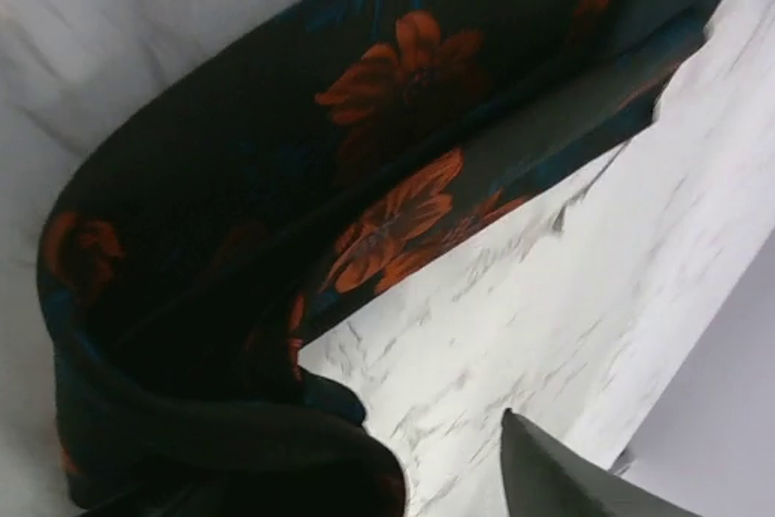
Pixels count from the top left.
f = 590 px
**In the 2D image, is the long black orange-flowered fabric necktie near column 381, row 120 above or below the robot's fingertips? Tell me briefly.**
The long black orange-flowered fabric necktie near column 381, row 120 appears above the robot's fingertips in the 2D image.

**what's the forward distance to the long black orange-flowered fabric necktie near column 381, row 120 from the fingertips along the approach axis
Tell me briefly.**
Around 0.8 in forward.

